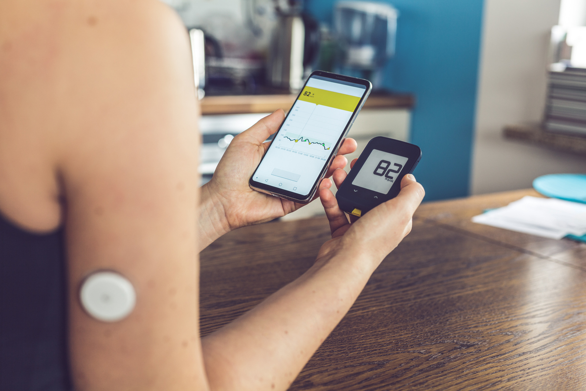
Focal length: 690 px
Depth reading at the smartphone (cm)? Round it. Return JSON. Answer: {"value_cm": 76}
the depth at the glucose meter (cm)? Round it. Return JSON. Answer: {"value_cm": 71}
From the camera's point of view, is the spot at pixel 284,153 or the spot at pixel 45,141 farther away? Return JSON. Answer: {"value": "spot at pixel 284,153"}
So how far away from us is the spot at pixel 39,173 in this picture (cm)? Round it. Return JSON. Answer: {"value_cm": 44}
